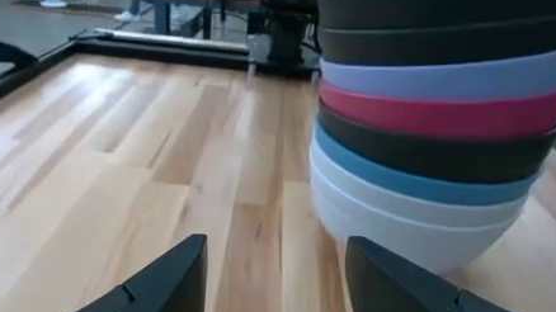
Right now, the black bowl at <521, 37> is 17 centimetres from the gripper tips.
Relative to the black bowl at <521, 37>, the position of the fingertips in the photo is lower.
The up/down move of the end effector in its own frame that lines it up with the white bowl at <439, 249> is 6 centimetres down.
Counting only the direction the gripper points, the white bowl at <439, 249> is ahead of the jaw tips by 12 centimetres.
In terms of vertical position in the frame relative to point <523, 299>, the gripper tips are further up.
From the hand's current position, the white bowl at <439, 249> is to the right.
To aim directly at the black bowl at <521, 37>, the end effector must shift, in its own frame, up.
